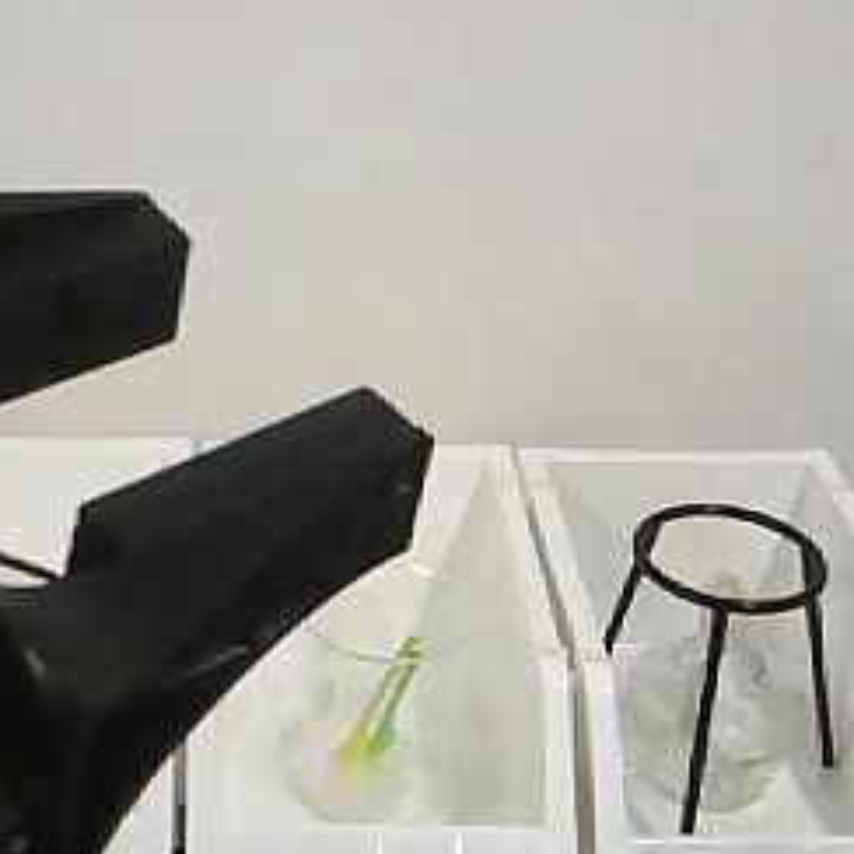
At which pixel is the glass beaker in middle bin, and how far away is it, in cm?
(386, 768), 80.5 cm
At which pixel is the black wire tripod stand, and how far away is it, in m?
(642, 568), 0.862 m
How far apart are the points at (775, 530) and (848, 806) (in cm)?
14.1
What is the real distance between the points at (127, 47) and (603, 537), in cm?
33.8
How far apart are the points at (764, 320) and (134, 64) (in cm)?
35.1
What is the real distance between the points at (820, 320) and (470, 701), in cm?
27.3
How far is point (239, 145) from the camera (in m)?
0.864
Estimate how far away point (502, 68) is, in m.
0.841
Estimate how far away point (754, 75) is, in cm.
84.4
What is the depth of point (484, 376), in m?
0.909
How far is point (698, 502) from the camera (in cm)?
84.9
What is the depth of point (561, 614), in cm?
73.6
